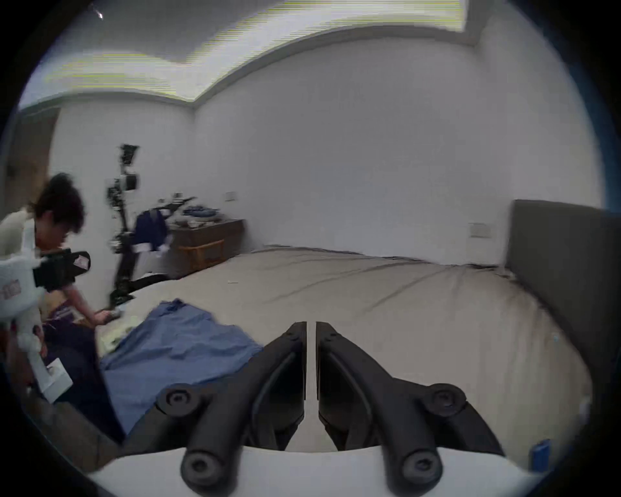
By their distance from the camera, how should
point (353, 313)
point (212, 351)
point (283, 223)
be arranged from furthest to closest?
point (283, 223), point (353, 313), point (212, 351)

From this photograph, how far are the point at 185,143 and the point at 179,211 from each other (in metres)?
1.056

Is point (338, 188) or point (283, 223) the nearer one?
point (338, 188)

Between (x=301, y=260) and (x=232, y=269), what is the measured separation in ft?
1.515

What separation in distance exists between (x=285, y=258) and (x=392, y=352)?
0.976m

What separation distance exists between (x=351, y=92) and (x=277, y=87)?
0.708 meters

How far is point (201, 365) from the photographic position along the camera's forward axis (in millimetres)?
380

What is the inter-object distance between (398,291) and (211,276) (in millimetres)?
1019

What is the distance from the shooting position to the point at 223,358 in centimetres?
41.8

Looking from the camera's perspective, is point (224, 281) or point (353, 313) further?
point (224, 281)

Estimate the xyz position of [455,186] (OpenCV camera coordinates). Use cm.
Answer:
(94.6, -40.9, 91.0)

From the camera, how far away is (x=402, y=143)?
100.0 centimetres

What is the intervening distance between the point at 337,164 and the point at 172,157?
6.685ft

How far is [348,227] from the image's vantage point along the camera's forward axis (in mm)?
1329

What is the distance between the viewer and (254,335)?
52.8cm

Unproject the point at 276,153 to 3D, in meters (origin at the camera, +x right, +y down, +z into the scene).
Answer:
(-0.294, -0.819, 1.422)

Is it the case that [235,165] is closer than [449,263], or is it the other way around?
[449,263]

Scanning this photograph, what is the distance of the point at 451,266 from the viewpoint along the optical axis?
3.263 feet

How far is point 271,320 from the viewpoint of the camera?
60.7 cm

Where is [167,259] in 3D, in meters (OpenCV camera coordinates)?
(-1.484, 0.111, 1.540)

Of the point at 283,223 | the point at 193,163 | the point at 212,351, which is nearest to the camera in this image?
the point at 212,351

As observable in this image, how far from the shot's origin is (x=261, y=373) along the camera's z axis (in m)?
0.061

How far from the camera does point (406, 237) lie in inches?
45.56
